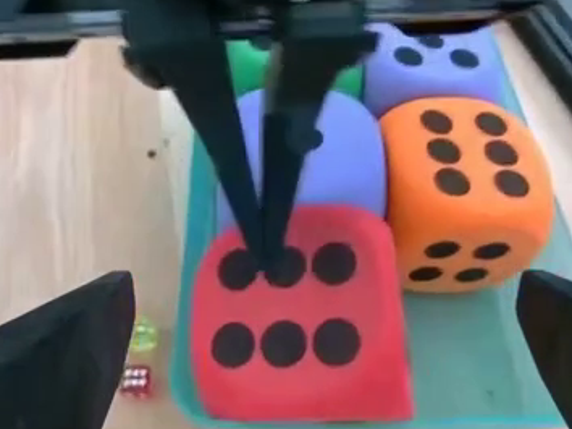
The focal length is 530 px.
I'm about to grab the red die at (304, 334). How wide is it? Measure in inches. About 3.0 inches across.
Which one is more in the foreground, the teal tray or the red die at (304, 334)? The red die is the nearer one.
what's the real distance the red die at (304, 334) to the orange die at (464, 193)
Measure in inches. They're about 4.0 inches apart.
